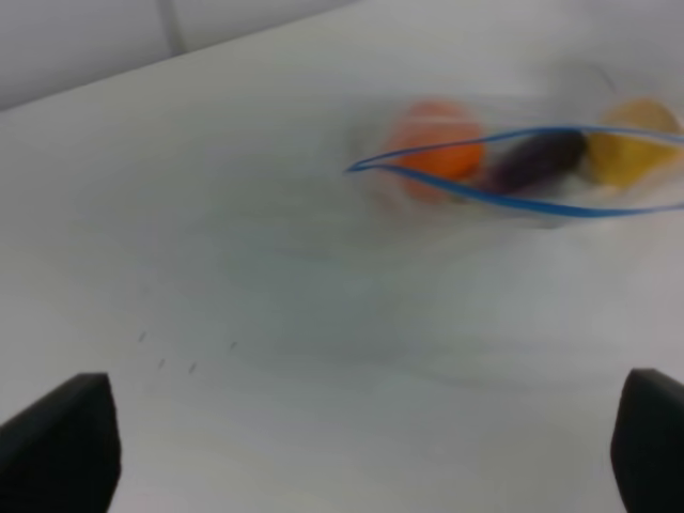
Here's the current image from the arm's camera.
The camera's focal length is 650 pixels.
**Less than 1000mm from the camera: is that where the surface at <113, 18> is?**
yep

**How far does the surface at <113, 18> sit from the surface at <158, 377>? Report lengths in mm. A rough figure will do. Reply in plain English.**
approx 348mm

**What's the distance to the surface at <32, 471> from the camera position? Report lengths in mm. A rough figure will do. Reply in plain English.**
Roughly 95mm from the viewpoint.

**checking depth order, the surface at <158, 377> or the surface at <67, 490> nearer the camera? Reply in plain English.**
The surface at <67, 490> is in front.

**Say the depth of the surface at <46, 453>. Report lengths in mm. A rough figure will do. Reply in plain English.**
The depth is 99mm.

**Camera-to-surface at <81, 87> range? Report lengths in mm. A rough figure will do. Reply in plain English.**
Close to 627mm.

**Report the depth value at the surface at <136, 386>. Report lengths in mm. A rough figure will do. Reply in plain English.**
I'd say 464mm.

